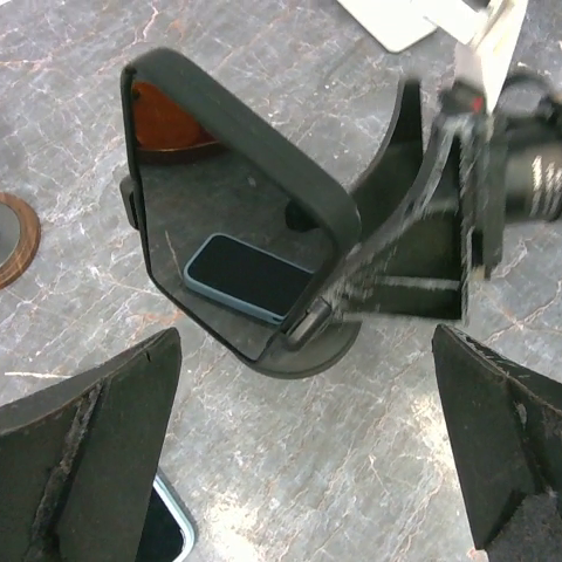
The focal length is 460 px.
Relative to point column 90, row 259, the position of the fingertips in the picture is lower.
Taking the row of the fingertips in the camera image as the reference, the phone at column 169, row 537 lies below it.
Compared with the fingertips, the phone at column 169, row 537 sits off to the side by 9 cm left.
